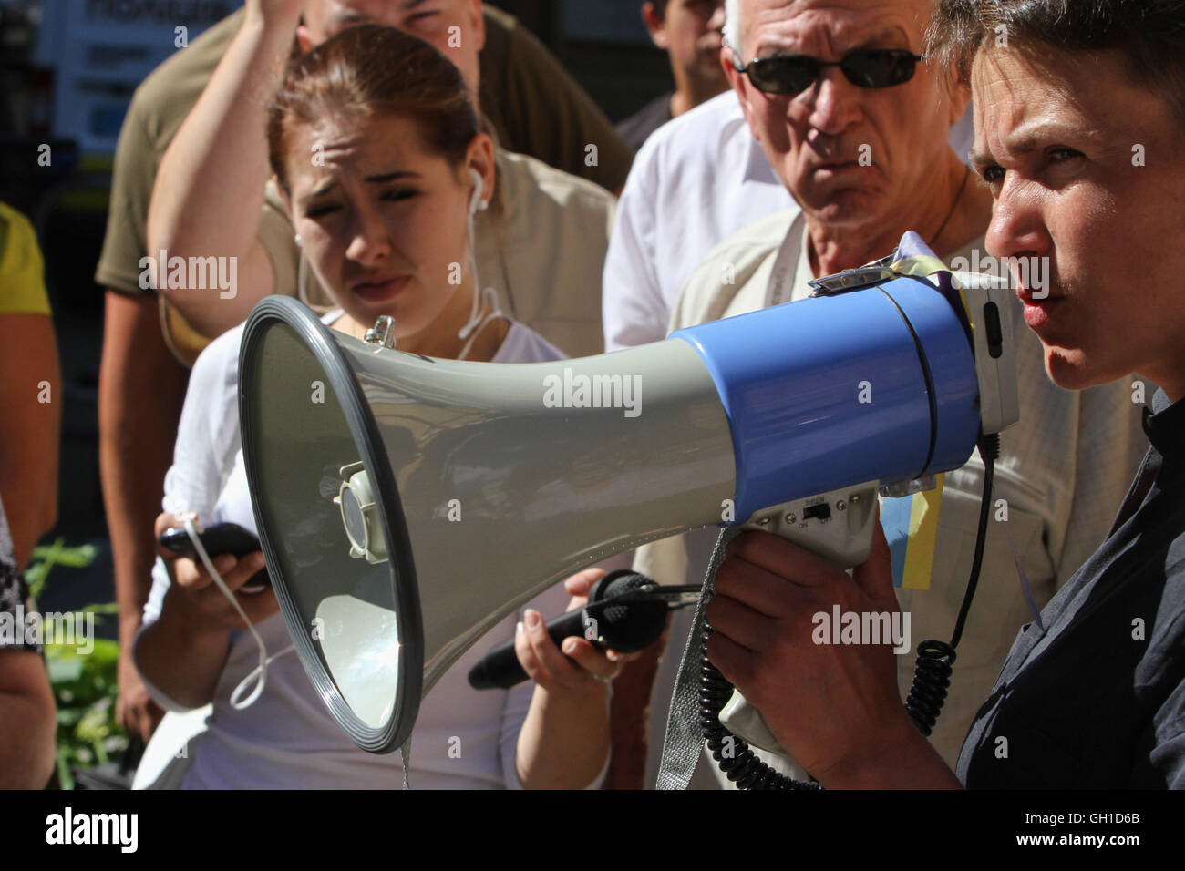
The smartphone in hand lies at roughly 1.48 m from the camera.
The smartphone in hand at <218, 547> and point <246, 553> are 0.02 m apart.
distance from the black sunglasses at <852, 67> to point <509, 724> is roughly 0.63 m
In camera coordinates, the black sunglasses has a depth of 1.47 m.
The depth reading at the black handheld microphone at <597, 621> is 1.34 m.
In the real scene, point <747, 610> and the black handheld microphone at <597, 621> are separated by 0.20 m, point to point.
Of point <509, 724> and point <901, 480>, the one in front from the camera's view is point <901, 480>.
